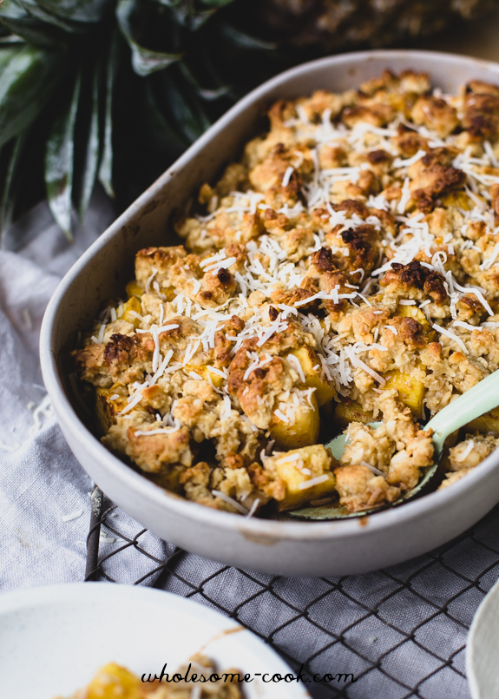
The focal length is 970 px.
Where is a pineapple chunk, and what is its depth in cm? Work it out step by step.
Pixel: (303, 474)
Edge pixels: (282, 481), (335, 464)
Apparent size = sqrt((335 - 282)**2 + (481 - 464)**2) = 56 px
Physical size ~ 2.4 cm
Distance = focal length * physical size / apparent size = 970 * 2.4 / 56 = 41.6 cm
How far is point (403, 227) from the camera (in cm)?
50.8
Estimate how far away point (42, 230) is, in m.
0.635
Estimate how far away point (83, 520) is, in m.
0.494
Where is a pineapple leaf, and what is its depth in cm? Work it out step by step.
Pixel: (109, 119)
Edge pixels: (108, 195), (114, 30)
Apparent size = sqrt((114 - 108)**2 + (195 - 30)**2) = 165 px
Physical size ~ 10.0 cm
Distance = focal length * physical size / apparent size = 970 * 10.0 / 165 = 58.8 cm
